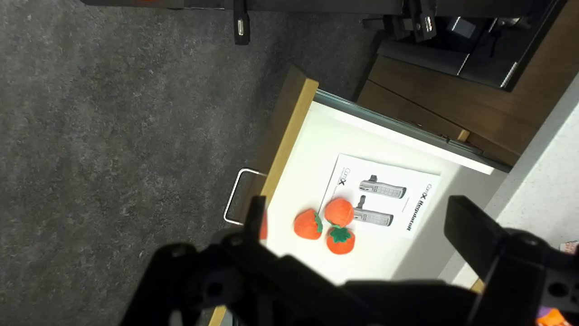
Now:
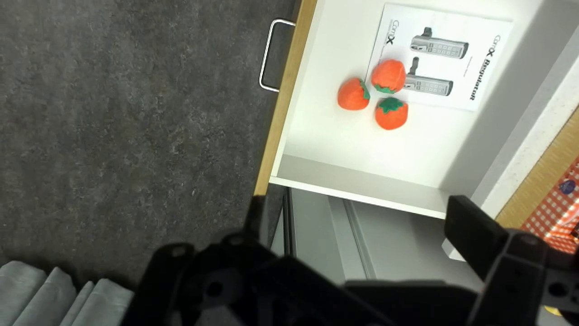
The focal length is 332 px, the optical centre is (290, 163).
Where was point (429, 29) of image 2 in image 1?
[374, 176]
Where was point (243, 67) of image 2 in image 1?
[205, 138]
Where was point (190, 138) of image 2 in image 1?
[143, 201]
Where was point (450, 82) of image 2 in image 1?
[391, 216]
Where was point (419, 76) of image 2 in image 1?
[365, 210]
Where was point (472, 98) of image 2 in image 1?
[408, 228]
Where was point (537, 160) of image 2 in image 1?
hidden
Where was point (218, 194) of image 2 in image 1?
hidden
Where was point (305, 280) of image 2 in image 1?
on the gripper
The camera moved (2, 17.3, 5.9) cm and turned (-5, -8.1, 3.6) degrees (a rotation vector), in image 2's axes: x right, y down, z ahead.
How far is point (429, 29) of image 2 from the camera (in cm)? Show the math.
Same point in image 1: (374, 176)
Lens distortion: small
With the camera's turn undone = (374, 176) rotated by (5, 8.1, -3.6) degrees = (426, 140)
Shift in y = 140 - 29 = 111 px
Pixels from centre = 140 - 163 = -23 px
Depth = (focal length * move down - pixels from centre * move ahead) / shift = (332 * 17.3 - (-23) * 5.9) / 111 = (5743.6 - (-135.7)) / 111 = 5879.3 / 111 = 53.0 cm
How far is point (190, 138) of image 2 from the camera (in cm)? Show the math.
Same point in image 1: (143, 201)
Lens distortion: small
With the camera's turn undone = (143, 201) rotated by (5, 8.1, -3.6) degrees = (199, 178)
Shift in y = 178 - 138 = 40 px
Pixels from centre = 178 - 163 = 15 px
Depth = (focal length * move down - pixels from centre * move ahead) / shift = (332 * 17.3 - 15 * 5.9) / 40 = (5743.6 - 88.5) / 40 = 5655.1 / 40 = 141.4 cm
